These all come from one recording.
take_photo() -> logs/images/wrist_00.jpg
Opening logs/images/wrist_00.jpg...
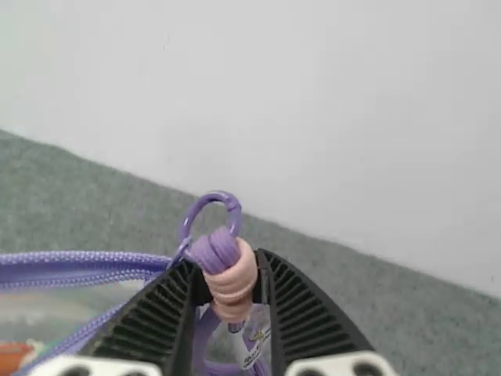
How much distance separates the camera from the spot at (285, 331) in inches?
3.4 inches
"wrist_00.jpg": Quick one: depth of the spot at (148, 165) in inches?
19.3 inches
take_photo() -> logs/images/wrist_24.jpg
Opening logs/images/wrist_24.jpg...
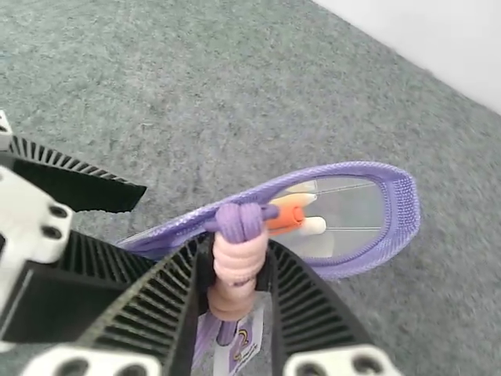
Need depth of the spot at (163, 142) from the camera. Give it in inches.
14.6 inches
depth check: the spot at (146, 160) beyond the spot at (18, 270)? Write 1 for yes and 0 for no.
1
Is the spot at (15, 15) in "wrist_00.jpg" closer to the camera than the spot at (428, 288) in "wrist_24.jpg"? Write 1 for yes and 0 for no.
0
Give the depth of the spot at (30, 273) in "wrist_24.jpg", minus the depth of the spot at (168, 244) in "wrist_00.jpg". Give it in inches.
-12.5 inches
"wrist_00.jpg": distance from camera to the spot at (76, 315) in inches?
12.4 inches
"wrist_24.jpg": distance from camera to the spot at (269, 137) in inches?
15.5 inches
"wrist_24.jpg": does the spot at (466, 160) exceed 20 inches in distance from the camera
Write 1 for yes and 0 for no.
0
